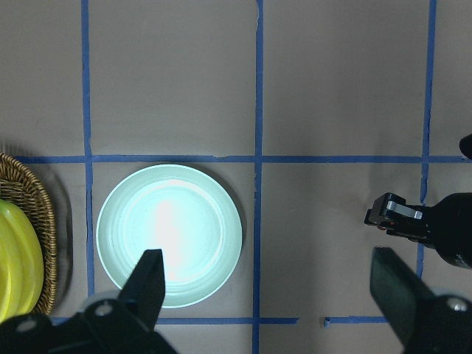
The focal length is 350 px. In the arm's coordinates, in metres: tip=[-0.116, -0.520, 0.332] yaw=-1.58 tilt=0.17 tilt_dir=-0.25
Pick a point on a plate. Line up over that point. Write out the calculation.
Plate: at (171, 208)
Going straight down, the gripper lands at: (246, 192)
Offset right in the image ~ -0.105 m
Offset up in the image ~ -0.020 m
Image right, in the arm's axes = (cos(yaw), sin(yaw)) = (cos(-1.58), sin(-1.58)) = (-0.009, -1.000)
Image up, in the arm's axes = (-sin(yaw), cos(yaw)) = (1.000, -0.009)
Move = offset right * image right + offset up * image up = -0.105 * (-0.009, -1.000) + (-0.020) * (1.000, -0.009) = (-0.019, 0.105) m
New position = tip + move = (-0.116, -0.520) + (-0.019, 0.105) = (-0.135, -0.415) m
Length of the move = sqrt((-0.019)**2 + 0.105**2) = 0.107 m
Lined up to begin with (within 0.02 m)? 0.107 >= 0.02, so no
